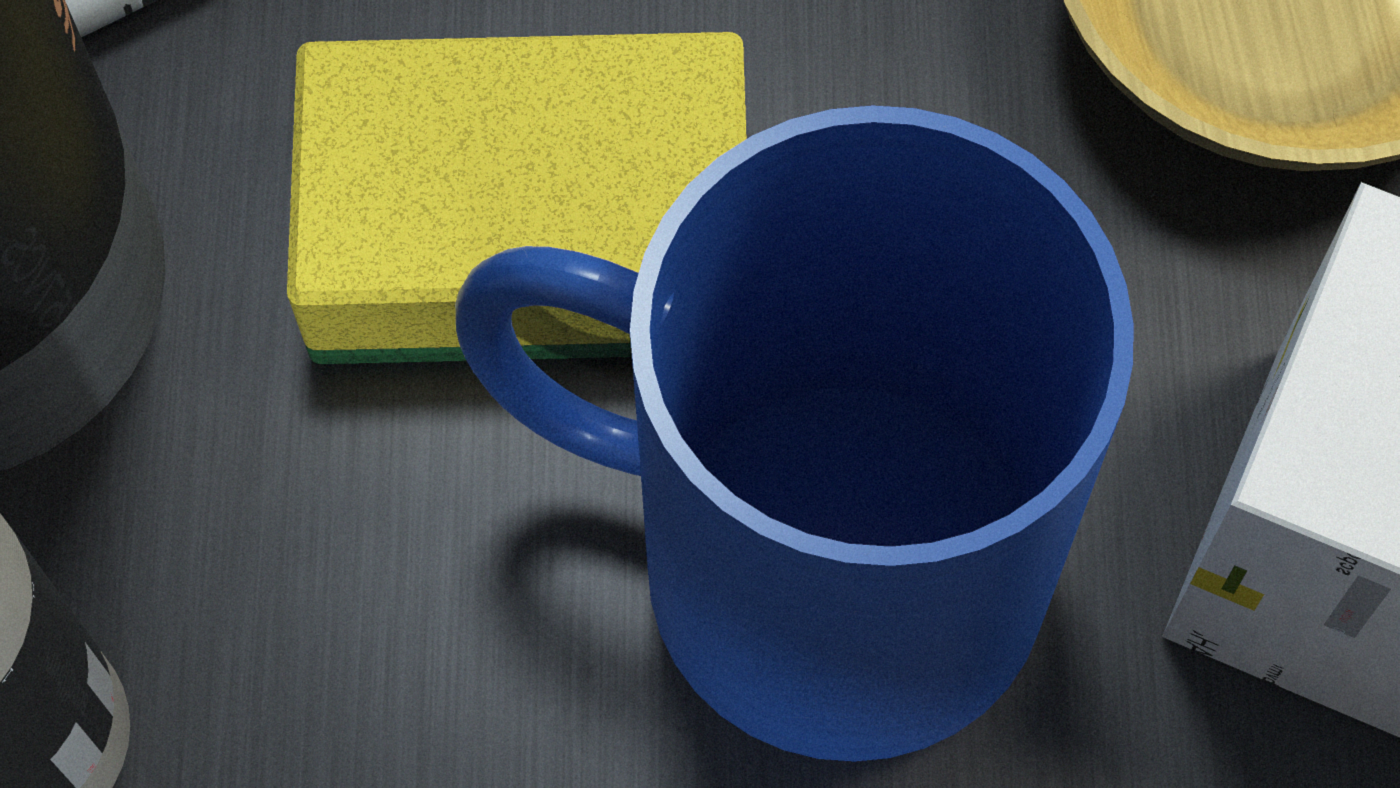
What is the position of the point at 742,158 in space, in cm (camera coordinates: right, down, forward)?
(0.7, -3.8, 41.9)

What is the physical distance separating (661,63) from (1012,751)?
0.151m

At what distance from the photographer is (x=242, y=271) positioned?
1.766 ft

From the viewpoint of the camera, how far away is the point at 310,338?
0.517 m

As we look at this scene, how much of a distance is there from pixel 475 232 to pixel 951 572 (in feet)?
0.479

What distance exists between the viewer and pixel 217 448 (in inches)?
20.60

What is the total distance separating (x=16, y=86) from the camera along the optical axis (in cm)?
43.3

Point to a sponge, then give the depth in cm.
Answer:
[488,175], 51.1 cm

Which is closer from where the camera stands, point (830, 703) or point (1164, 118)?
point (830, 703)

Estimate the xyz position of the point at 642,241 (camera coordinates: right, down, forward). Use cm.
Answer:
(-1.1, -2.9, 50.5)

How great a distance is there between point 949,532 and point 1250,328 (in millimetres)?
78

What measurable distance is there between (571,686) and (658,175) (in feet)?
0.329

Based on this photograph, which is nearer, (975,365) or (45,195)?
(45,195)

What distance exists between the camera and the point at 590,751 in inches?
19.64

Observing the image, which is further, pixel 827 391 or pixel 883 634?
pixel 827 391

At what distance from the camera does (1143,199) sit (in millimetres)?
543

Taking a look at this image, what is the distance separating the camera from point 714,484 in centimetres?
39.8

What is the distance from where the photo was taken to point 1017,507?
513 mm
